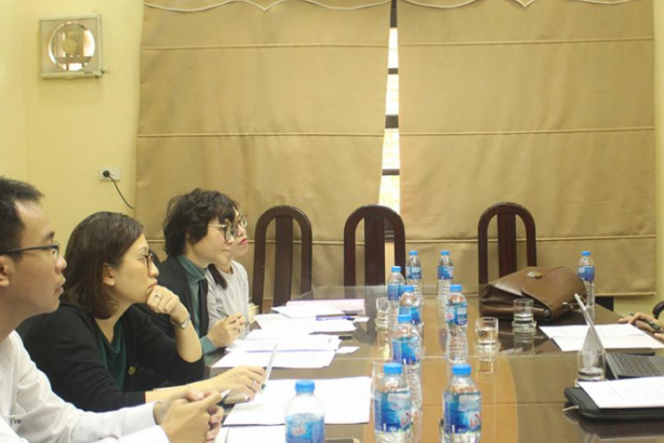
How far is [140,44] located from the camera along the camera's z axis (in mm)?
4997

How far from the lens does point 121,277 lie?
2196mm

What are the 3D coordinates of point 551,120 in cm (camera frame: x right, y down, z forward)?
(132, -61, 473)

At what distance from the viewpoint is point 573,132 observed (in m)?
4.71

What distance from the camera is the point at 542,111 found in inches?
187

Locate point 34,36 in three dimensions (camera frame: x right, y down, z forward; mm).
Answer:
(-1830, -1137, 5111)

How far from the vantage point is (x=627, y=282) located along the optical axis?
4.66 m

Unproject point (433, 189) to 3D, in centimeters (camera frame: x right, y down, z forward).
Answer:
(61, -19, 480)

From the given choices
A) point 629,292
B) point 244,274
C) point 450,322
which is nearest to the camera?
point 450,322

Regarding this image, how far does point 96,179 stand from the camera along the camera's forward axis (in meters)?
5.09

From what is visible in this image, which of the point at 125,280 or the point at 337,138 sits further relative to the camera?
the point at 337,138

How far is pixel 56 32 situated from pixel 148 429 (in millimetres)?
4141

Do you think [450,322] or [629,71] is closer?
[450,322]

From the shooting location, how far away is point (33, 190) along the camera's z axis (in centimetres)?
170

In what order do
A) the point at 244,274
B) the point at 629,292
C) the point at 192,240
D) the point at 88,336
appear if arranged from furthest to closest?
the point at 629,292 → the point at 244,274 → the point at 192,240 → the point at 88,336

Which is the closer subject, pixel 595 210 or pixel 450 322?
pixel 450 322

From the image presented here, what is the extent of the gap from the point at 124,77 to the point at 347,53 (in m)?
1.39

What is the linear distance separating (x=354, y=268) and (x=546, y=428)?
10.5 ft

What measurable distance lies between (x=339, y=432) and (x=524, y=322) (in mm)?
1386

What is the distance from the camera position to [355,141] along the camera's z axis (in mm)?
4863

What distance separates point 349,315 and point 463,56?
220cm

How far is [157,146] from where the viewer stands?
4.97m

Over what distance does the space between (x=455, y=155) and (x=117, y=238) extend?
2938 mm
